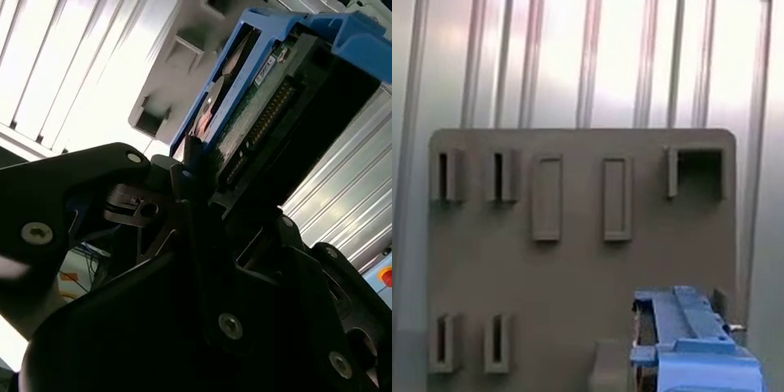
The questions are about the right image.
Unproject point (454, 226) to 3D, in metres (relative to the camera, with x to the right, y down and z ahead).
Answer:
(-0.089, 0.021, 0.465)

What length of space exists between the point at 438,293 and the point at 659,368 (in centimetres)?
36.8

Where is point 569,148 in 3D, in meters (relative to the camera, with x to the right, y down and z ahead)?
(-0.012, -0.032, 0.459)

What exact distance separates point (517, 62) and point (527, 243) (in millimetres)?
125

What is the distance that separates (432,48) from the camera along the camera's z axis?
0.477 metres

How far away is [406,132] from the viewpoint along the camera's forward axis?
476mm

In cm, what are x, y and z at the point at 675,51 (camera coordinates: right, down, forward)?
(6.1, -9.9, 46.6)

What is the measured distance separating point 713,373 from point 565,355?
355 millimetres

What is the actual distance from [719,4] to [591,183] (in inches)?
6.04

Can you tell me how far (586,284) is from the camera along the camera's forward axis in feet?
1.494

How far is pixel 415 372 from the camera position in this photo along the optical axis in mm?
471

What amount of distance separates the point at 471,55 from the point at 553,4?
0.067 m

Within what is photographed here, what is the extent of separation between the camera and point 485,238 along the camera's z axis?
46.2 cm

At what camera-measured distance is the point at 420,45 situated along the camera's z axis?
1.569 ft

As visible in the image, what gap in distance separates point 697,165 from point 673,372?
342mm

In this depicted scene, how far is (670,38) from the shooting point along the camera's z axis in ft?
1.529

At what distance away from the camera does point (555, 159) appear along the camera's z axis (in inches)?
17.84

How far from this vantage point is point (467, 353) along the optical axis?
1.504 feet
